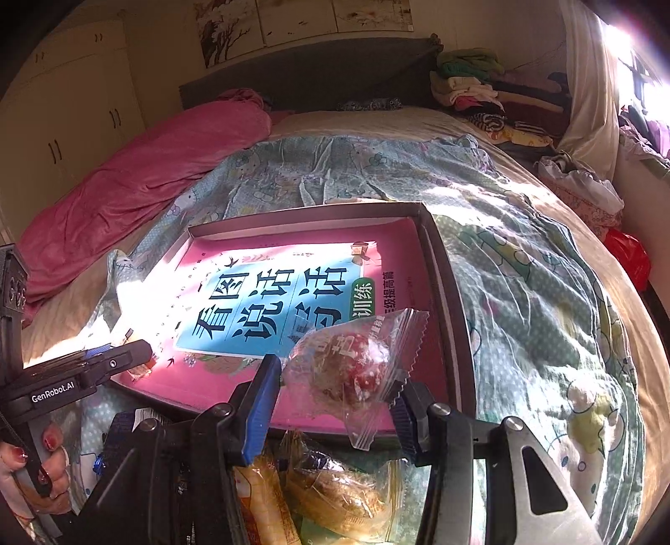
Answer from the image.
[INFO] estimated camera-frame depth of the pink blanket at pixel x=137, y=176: 47.7 centimeters
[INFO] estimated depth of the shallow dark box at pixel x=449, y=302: 17.0 centimeters
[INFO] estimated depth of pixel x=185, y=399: 16.3 centimeters
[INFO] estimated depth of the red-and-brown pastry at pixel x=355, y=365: 9.2 centimeters
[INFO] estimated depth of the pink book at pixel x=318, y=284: 22.8 centimeters
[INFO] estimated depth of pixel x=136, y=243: 41.4 centimeters
